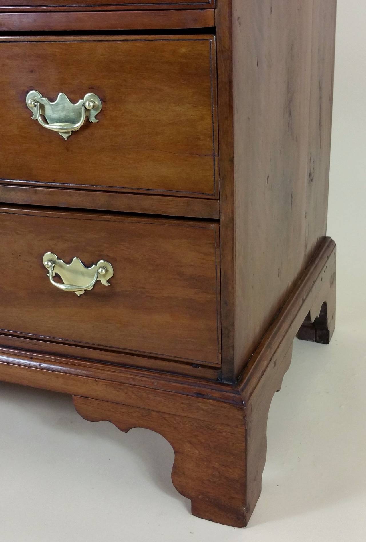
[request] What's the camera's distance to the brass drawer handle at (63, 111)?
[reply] Close to 1.21m.
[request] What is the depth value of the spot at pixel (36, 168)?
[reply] I'd estimate 1.27m.
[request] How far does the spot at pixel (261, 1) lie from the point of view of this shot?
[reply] Depth: 1.20m.
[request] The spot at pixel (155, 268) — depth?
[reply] I'd say 1.25m.
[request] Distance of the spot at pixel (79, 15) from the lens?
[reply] 1.17m.
